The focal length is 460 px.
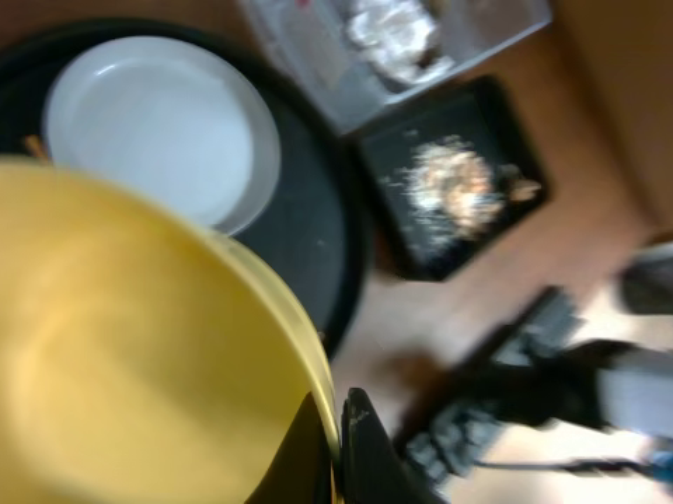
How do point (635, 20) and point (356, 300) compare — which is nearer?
point (356, 300)

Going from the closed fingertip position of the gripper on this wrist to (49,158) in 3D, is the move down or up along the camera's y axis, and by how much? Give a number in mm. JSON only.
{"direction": "up", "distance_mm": 106}

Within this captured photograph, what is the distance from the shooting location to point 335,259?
462 mm

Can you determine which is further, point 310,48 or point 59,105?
point 310,48

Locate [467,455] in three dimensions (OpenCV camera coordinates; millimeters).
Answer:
(132, 205, 453)

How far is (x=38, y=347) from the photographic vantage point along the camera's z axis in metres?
0.132

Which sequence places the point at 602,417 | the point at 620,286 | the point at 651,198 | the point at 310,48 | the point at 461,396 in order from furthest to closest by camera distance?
the point at 651,198 → the point at 620,286 → the point at 461,396 → the point at 310,48 → the point at 602,417

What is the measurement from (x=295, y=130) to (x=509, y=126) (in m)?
0.313

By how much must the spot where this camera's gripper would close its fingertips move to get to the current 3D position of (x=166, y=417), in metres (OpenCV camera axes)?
(-0.051, 0.016, 0.042)

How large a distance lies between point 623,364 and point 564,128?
46.9 cm

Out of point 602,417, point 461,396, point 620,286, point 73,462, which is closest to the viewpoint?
point 73,462

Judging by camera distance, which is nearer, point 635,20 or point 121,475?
point 121,475

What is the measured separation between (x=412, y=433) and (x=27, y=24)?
1.663 feet

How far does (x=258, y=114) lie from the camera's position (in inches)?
17.18

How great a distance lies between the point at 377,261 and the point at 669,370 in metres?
0.269

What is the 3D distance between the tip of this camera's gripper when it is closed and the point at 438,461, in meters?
0.398

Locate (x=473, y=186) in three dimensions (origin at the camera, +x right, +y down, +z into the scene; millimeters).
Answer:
(171, -82, 569)

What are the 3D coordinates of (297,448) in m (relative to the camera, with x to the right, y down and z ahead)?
(-0.006, 0.030, 0.068)

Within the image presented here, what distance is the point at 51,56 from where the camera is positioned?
1.193 ft

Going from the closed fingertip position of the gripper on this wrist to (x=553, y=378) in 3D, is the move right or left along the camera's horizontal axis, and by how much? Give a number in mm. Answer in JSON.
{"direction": "right", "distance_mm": 200}

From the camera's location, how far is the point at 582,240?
677mm

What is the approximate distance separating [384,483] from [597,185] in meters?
0.801

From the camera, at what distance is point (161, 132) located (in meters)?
0.401

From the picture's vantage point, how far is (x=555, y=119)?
27.87 inches

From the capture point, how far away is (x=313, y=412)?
0.081 m

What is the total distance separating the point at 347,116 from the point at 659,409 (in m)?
0.367

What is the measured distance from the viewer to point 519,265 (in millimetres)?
598
